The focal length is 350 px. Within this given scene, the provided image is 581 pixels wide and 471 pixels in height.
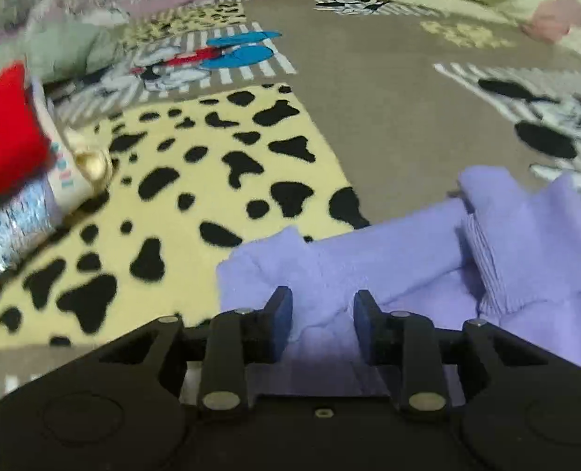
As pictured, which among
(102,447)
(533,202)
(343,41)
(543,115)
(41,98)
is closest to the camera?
(102,447)

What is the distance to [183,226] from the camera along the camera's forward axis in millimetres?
201

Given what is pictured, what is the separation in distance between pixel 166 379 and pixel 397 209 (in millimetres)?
164

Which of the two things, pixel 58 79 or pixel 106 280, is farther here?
pixel 58 79

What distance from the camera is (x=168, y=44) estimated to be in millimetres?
501

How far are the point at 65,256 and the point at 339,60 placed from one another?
0.346 m

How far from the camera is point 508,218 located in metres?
0.142

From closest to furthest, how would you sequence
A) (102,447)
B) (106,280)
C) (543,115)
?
(102,447), (106,280), (543,115)

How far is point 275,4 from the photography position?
2.127ft

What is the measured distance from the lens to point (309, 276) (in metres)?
0.155

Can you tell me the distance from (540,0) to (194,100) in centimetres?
67.7

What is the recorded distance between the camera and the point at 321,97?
11.87 inches

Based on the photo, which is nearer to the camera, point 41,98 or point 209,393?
point 209,393

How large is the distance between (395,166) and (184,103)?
21.8 centimetres

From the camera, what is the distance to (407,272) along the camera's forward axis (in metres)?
0.151

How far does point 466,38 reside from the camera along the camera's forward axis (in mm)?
428

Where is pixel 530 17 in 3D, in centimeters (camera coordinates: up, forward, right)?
(42.7, 45.6, 45.8)

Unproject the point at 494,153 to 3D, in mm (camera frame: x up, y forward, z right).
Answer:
(63, 231, 157)

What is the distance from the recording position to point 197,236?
19.5 cm

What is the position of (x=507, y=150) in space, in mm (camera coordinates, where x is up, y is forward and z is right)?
(67, 232, 171)

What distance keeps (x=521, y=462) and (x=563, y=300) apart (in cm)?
11.4

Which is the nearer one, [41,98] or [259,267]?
[259,267]
